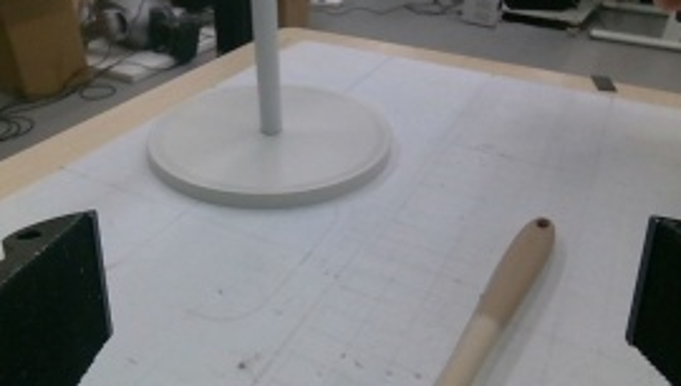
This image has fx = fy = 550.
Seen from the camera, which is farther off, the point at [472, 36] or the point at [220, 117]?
point at [472, 36]
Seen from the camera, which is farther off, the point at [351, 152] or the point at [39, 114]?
point at [39, 114]
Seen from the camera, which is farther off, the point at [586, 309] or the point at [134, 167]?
point at [134, 167]
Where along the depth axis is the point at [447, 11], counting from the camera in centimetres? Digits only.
324.1
